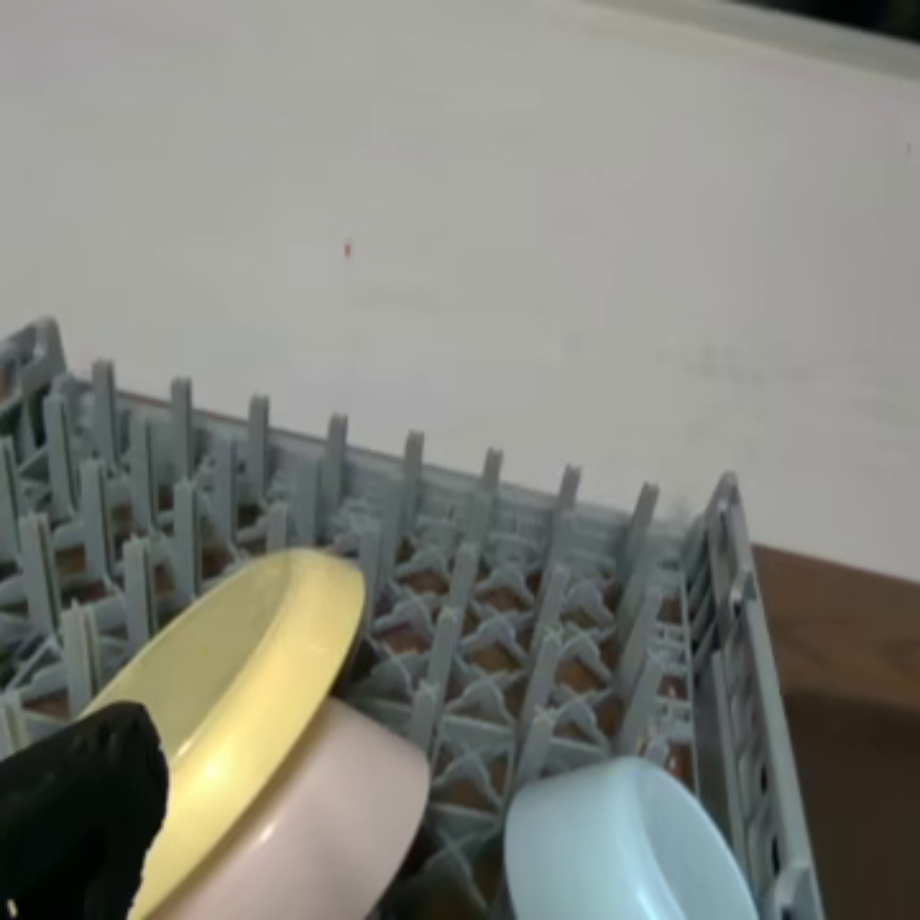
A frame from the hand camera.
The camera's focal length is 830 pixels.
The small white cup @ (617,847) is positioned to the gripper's right.
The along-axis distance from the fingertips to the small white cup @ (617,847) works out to 13 centimetres.
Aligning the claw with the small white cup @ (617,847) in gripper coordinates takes 3 centimetres to the right and 18 centimetres down.
